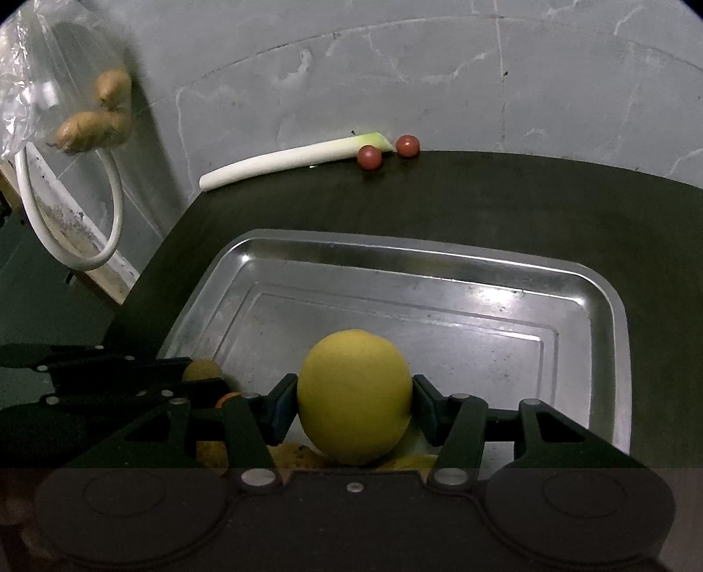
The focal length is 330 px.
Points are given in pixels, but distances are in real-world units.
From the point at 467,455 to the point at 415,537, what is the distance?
0.029 meters

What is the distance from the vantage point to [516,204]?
0.238 m

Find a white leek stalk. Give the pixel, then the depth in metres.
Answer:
(294, 160), 0.336 metres

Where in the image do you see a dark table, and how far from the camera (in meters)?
(483, 202), 0.248 meters

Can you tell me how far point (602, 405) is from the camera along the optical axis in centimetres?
13.6

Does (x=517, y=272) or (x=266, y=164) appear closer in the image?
(x=517, y=272)

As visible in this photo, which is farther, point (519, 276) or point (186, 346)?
point (186, 346)

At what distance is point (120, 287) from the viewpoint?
52.2 cm

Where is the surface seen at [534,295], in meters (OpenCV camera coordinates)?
(0.110, -0.005, 0.186)

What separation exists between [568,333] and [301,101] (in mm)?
319

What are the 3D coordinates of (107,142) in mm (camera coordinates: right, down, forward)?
(-305, -197, 276)

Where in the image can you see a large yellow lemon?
(355, 396)

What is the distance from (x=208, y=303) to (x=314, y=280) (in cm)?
9.2

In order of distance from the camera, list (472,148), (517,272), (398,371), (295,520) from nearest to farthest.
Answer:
(295,520) → (398,371) → (517,272) → (472,148)

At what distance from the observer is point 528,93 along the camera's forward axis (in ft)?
0.727

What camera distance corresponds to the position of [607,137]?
219 mm

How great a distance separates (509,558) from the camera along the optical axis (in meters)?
0.033

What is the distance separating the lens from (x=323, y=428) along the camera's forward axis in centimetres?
12.2

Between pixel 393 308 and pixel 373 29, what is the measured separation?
242 millimetres

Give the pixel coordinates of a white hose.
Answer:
[114, 211]

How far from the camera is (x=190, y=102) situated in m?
0.308
